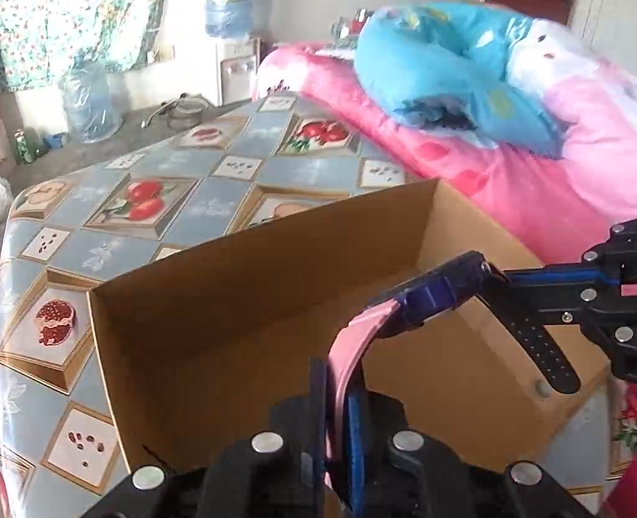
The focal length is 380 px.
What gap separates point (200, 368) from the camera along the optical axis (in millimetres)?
302

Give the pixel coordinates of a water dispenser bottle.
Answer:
[227,0]

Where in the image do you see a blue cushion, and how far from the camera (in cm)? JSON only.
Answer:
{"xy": [446, 72], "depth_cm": 48.3}

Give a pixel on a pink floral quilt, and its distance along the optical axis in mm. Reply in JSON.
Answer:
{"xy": [545, 182], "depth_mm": 504}

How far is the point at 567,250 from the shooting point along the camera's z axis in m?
0.39

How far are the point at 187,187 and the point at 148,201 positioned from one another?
0.192ft

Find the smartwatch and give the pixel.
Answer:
(430, 295)

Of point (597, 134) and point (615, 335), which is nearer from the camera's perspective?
point (615, 335)

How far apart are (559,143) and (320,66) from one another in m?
0.50

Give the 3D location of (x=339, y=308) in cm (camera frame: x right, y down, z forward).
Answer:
(1.9, 4.7, 35.6)

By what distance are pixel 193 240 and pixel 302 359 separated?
0.20 meters

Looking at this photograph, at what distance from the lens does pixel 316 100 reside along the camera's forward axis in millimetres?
695

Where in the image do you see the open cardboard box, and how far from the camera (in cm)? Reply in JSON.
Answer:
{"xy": [217, 332], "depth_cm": 31.2}

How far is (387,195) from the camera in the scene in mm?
308

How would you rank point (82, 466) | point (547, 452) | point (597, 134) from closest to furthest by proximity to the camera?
point (82, 466) → point (547, 452) → point (597, 134)

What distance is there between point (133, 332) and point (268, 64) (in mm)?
784

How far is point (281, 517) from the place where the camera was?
2.52 inches

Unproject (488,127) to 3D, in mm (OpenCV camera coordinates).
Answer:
(266, -210, 529)

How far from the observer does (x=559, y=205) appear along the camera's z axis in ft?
1.52

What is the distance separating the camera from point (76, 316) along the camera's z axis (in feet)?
1.08

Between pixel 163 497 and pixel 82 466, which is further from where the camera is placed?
pixel 82 466

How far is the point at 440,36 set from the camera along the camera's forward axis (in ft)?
2.02
